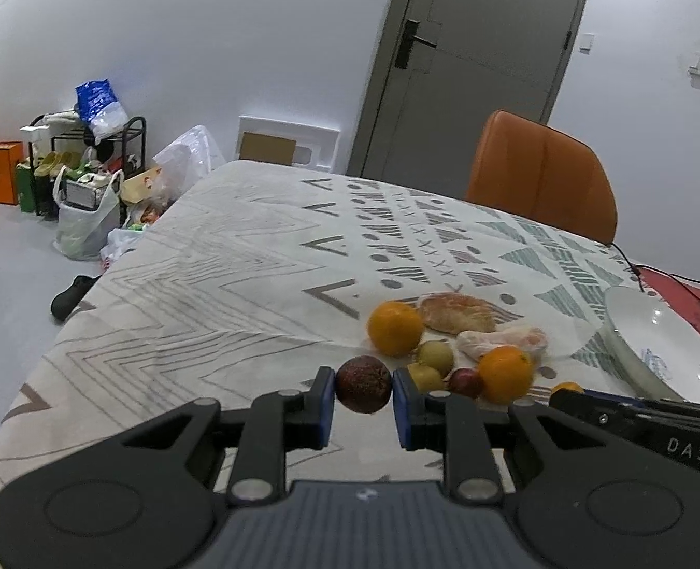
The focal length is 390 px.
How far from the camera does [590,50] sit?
48.44 inches

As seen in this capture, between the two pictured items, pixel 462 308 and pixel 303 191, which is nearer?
pixel 462 308

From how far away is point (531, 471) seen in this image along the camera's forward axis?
6.9cm

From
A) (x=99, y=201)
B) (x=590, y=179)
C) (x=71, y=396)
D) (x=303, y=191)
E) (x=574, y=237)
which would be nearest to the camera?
(x=71, y=396)

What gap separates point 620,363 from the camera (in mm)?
308

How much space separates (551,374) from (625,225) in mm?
1176

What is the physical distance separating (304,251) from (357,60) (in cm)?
143.8

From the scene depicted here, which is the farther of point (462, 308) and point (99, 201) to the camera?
point (99, 201)

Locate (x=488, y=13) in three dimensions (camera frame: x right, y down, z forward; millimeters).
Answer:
(595, -1198, 1312)

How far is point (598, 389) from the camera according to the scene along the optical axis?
0.272 meters

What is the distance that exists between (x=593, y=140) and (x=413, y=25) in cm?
89.4

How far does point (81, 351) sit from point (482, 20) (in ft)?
5.949

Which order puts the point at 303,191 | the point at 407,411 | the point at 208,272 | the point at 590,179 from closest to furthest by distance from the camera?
the point at 407,411 < the point at 208,272 < the point at 303,191 < the point at 590,179

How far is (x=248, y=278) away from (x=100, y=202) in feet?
4.510

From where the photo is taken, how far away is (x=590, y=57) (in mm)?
1241

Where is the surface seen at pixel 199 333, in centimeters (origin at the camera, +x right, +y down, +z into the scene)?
(-9.8, 3.2, 23.6)

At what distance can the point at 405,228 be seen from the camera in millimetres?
439

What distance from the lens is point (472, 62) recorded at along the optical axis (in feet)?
4.751

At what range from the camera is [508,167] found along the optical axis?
0.763 metres

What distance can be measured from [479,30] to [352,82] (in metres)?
0.624

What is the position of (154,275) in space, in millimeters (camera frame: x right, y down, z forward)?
(-151, -7, 271)

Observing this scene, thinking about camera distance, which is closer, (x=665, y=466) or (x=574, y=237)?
(x=665, y=466)

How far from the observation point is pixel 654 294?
18.11 inches
